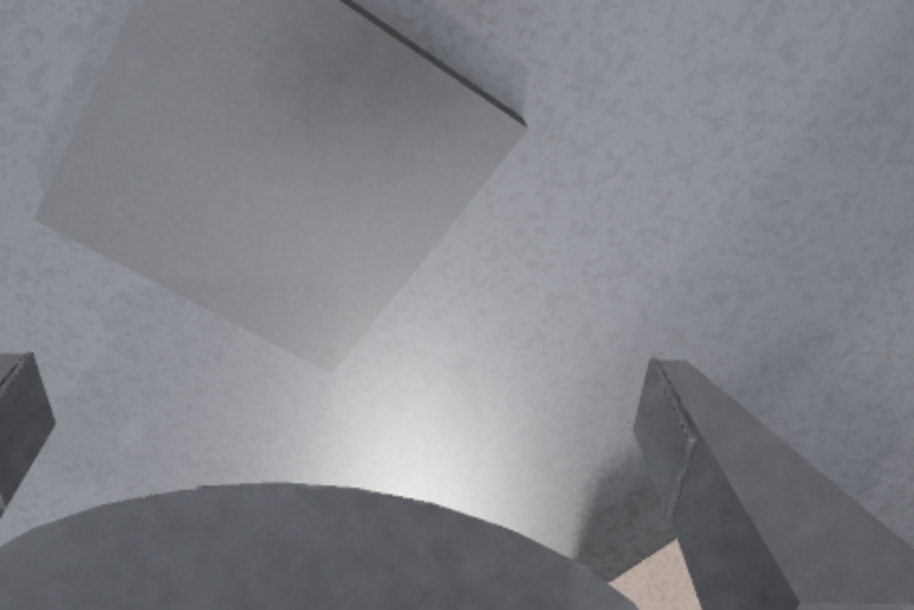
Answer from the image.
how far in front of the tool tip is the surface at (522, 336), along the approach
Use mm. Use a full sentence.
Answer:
The forward offset of the surface at (522, 336) from the gripper's fingertips along the approach axis is 97 mm.
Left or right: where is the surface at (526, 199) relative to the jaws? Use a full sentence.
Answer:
The side of the gripper that the surface at (526, 199) is on is the right.
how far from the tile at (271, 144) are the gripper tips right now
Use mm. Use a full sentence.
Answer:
The straight-line distance between the gripper tips and the tile at (271, 144) is 94 mm.
